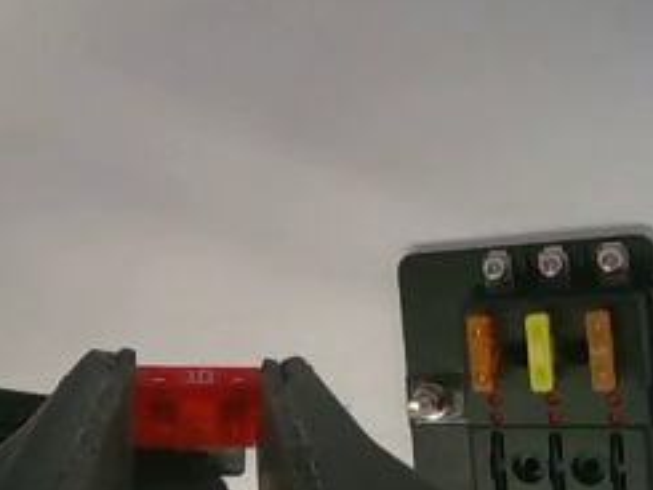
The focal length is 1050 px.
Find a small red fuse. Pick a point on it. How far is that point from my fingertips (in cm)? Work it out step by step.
Where the fingertips would meet: pixel (175, 379), depth ≈ 14.9 cm
Small red fuse: pixel (193, 406), depth ≈ 14.3 cm
Ahead = object depth - fingertip depth = 14.3 - 14.9 = -0.6 cm
Right of the fingertips ≈ 0.3 cm
Down from the fingertips ≈ 0.3 cm
Distance = √(ahead² + right² + down²) = √((-0.6)² + 0.3² + 0.3²) = 0.7 cm
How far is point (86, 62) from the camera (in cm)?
36.9
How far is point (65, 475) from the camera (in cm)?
9.6
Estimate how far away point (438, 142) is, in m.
0.30
